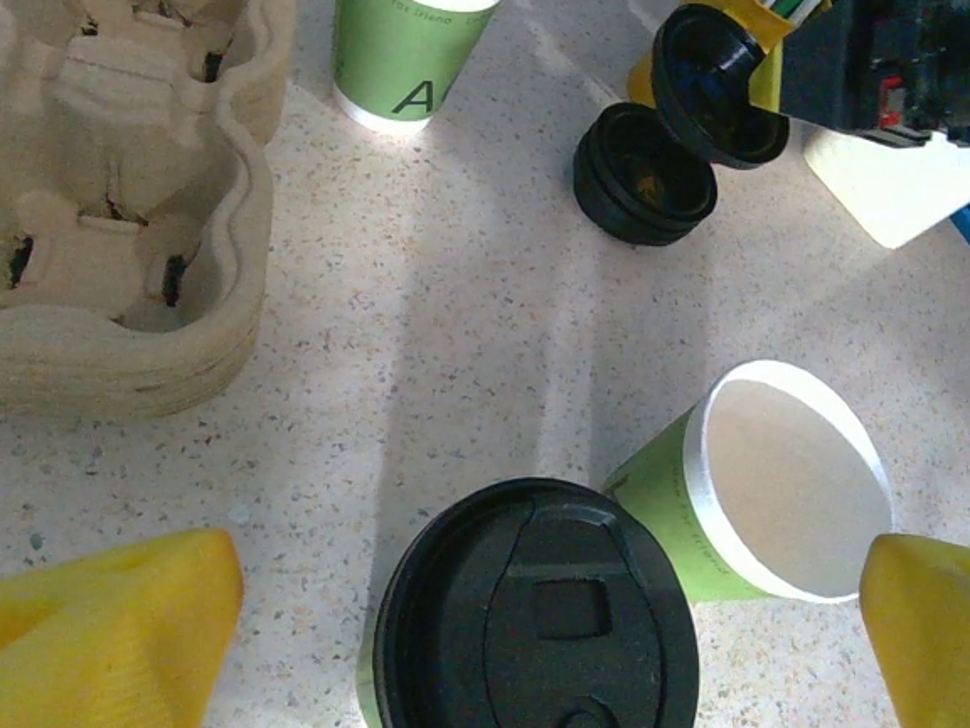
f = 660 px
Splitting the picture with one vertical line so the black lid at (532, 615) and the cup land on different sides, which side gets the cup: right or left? Right.
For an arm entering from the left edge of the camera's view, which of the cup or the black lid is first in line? The black lid.
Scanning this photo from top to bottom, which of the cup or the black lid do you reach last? The black lid.
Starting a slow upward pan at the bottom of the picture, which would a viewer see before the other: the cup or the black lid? The black lid.
